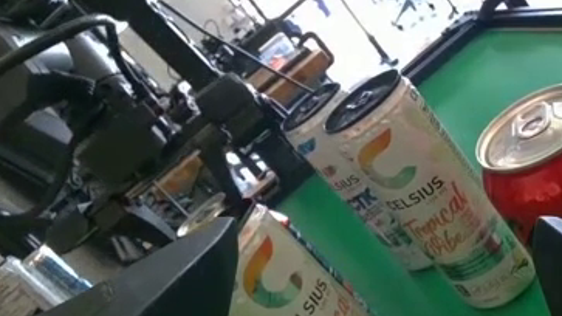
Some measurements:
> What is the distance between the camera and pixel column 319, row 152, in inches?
11.8 inches
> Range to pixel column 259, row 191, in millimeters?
803 millimeters
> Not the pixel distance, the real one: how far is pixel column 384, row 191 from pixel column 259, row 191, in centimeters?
52.8 centimeters
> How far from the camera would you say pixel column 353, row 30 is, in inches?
140.8 inches
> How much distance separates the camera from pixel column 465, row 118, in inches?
22.0 inches
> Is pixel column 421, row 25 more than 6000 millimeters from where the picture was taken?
no
